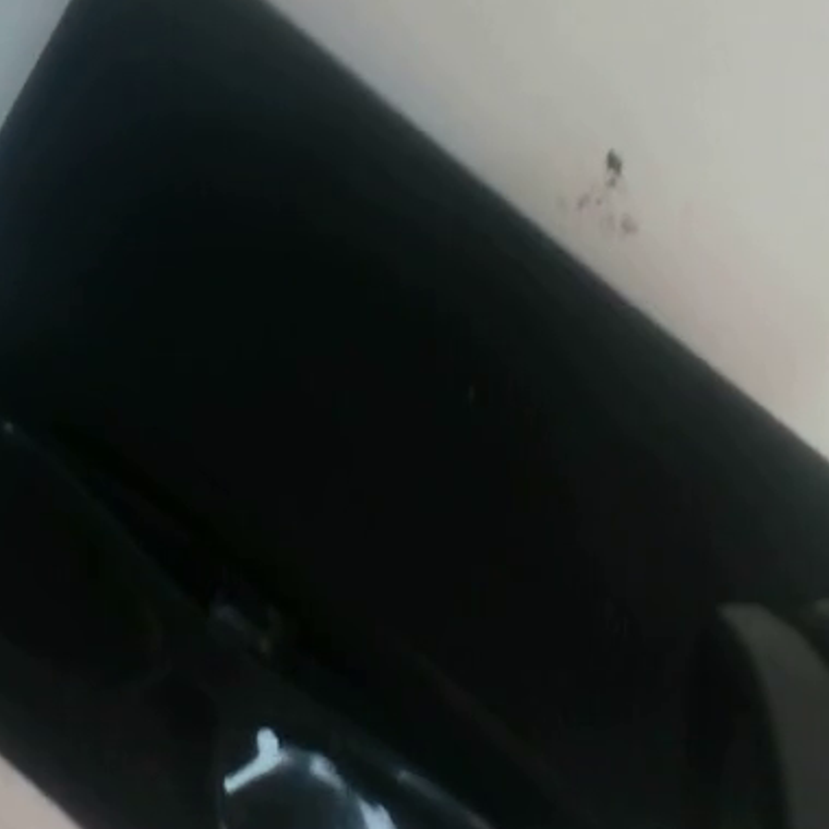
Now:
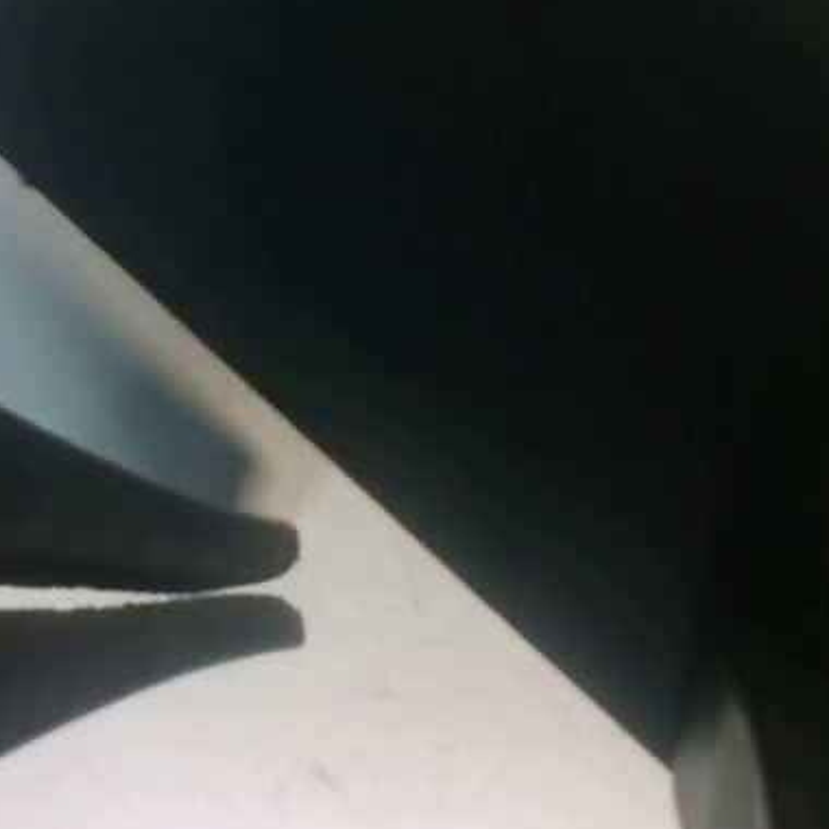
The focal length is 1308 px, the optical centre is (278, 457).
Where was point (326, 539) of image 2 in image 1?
out of view
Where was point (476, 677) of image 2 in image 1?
out of view
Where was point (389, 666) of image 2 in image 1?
out of view
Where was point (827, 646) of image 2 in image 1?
on the gripper
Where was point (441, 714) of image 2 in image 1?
out of view
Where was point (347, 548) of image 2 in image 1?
out of view
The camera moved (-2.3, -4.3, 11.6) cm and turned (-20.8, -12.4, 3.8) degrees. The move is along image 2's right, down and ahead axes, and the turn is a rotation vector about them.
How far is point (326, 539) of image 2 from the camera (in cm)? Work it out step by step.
Match in image 1: out of view, so can't triangulate
Estimated depth: about 16.8 cm
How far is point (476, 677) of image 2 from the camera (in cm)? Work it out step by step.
Match in image 1: out of view, so can't triangulate
Estimated depth: about 16.7 cm
